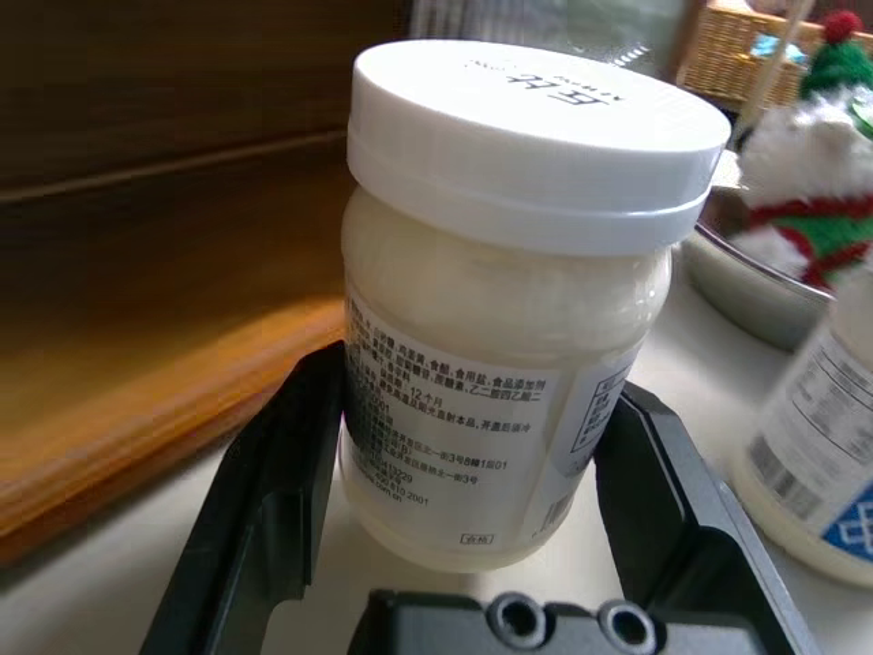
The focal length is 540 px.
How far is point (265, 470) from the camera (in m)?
0.074
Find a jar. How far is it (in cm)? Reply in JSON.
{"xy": [532, 180], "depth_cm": 5.9}
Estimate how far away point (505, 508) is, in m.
0.092
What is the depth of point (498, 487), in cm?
8.8
